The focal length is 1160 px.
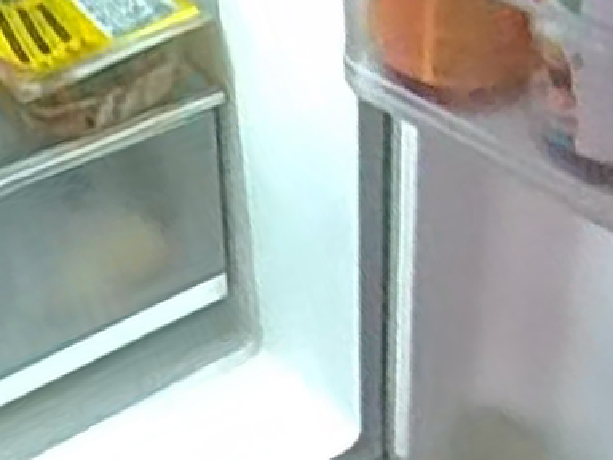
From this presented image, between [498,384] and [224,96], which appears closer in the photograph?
[498,384]

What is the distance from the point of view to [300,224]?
741mm

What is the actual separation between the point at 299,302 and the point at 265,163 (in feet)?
0.375

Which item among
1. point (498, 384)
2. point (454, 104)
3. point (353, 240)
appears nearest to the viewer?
point (454, 104)

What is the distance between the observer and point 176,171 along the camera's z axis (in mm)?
818

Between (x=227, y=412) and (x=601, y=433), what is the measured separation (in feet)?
1.134

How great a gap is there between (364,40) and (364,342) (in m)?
0.393

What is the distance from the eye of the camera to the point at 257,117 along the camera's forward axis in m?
0.711

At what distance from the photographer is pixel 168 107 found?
2.386 feet

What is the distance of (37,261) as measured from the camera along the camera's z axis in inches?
30.91

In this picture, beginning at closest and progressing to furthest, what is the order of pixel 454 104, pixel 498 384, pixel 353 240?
pixel 454 104
pixel 498 384
pixel 353 240

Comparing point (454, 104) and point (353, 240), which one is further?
point (353, 240)

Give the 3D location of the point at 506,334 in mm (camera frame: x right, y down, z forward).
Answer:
(106, 55, 610)

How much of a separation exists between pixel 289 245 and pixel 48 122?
6.94 inches

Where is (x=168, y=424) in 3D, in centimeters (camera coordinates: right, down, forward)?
(-10.1, 14.3, 89.0)

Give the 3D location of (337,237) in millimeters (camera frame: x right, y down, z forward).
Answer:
(20, 4, 720)

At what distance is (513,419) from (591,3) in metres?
0.383

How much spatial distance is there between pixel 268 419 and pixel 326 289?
156 millimetres

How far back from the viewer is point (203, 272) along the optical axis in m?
0.843

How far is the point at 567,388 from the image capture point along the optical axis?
60.8 centimetres

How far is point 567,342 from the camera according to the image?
58.6cm

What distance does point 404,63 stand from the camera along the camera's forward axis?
367 millimetres
